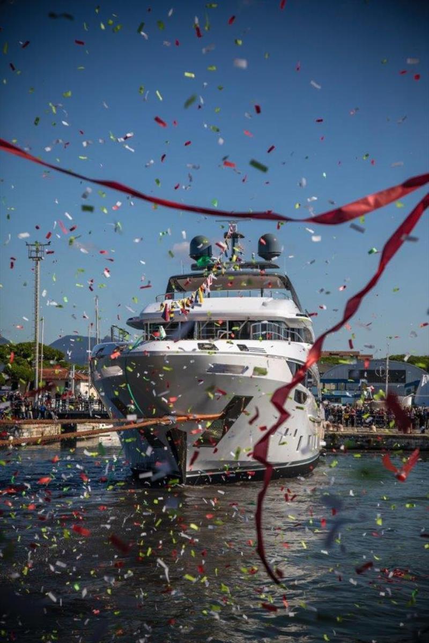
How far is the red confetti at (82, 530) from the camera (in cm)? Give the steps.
Endpoints: (72, 526), (90, 534)
Physical size ≈ 38.5 cm
Size in the image = √((90 - 72)² + (534 - 526)²) = 20 px
Focal length ≈ 680 px
Depth = focal length × physical size / size in the image = 680 × 38.5 / 20 = 1309.0 cm
